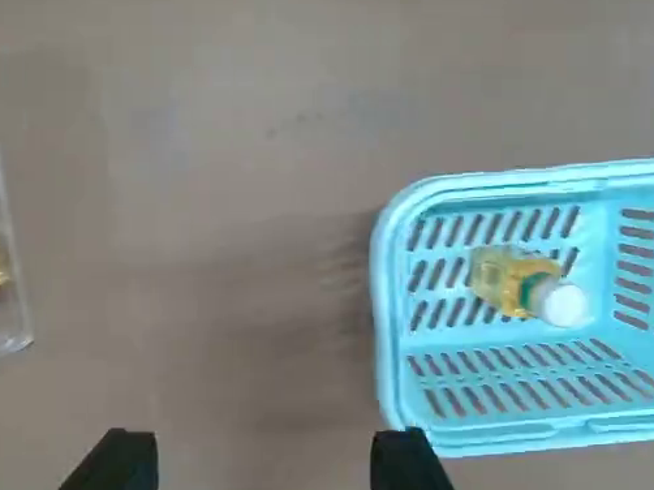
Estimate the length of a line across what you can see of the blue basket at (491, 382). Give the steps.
True span ≈ 23.4 cm
Edges: (536, 169), (558, 447)
Span in pixels = √((558 − 536)² + (447 − 169)²) = 279 px
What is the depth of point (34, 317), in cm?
57.3
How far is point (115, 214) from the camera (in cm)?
54.9
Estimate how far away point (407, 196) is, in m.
0.377
